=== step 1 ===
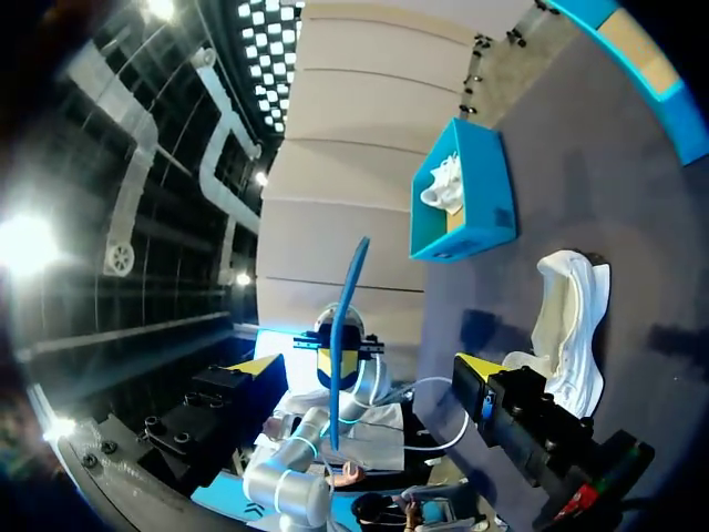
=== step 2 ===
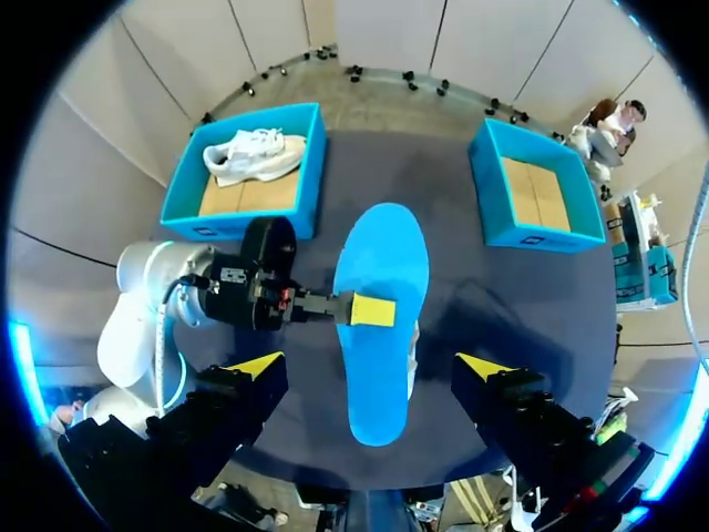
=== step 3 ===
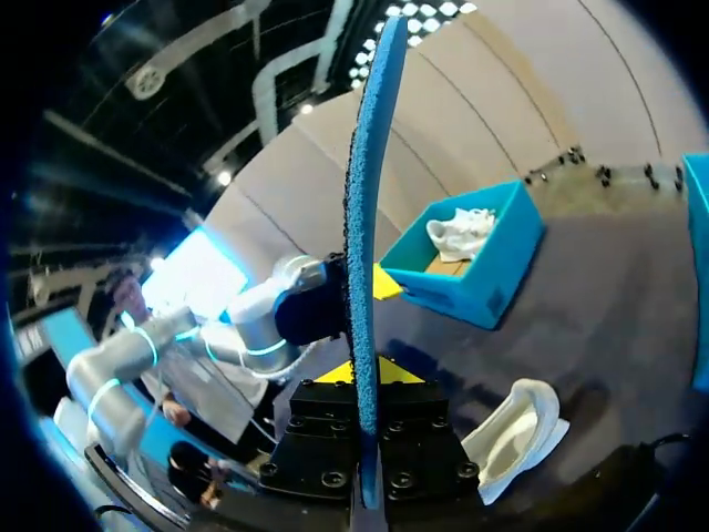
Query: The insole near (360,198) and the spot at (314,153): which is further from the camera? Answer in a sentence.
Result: I'd go with the spot at (314,153).
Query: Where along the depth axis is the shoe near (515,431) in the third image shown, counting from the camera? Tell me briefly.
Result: Looks like 0.7 feet.
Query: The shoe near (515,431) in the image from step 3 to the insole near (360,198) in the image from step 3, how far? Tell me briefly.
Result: Just about 1.0 feet.
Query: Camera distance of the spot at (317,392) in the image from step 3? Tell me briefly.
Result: 0.3 feet or so.
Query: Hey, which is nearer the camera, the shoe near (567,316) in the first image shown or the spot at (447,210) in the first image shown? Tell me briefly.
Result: the shoe near (567,316) in the first image shown
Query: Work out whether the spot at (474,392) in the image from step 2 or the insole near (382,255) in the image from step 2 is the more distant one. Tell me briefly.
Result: The insole near (382,255) in the image from step 2.
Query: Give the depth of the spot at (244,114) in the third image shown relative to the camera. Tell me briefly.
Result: Depth: 12.3 feet.
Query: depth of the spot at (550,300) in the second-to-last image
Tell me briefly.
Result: Around 1.6 feet.
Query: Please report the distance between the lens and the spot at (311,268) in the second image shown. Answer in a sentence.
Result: I'd say 1.7 feet.
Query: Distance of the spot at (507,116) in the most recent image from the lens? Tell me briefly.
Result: Approximately 5.3 feet.
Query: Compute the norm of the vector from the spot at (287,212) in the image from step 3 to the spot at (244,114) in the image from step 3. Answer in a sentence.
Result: I get 13.9 feet.
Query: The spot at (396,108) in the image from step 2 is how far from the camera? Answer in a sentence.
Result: I'd say 5.0 feet.
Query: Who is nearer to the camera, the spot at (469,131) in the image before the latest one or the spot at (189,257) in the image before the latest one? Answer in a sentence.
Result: The spot at (189,257) in the image before the latest one is closest.
